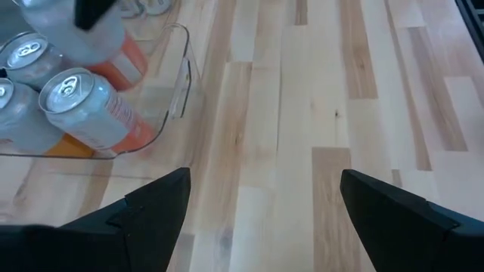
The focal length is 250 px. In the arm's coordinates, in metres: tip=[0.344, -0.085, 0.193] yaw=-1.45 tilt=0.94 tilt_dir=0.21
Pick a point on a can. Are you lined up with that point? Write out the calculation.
Can: at (86, 109)
Spot straight below the gripper: (274, 252)
Error right in the picture ≈ -0.168 m
Error up in the picture ≈ 0.107 m
Picture right, in the arm's axes = (cos(yaw), sin(yaw)) = (cos(-1.45), sin(-1.45)) = (0.121, -0.993)
Picture up, in the arm's axes = (-sin(yaw), cos(yaw)) = (0.993, 0.121)
Move = error right · picture right + error up · picture up = -0.168 · (0.121, -0.993) + 0.107 · (0.993, 0.121) = (0.086, 0.180) m
Goal = tip + move = (0.344, -0.085) + (0.086, 0.180) = (0.430, 0.095) m
Length of the move = √(0.086² + 0.180²) = 0.199 m
Lined up (within 0.02 m)? 0.199 ≥ 0.02, so no
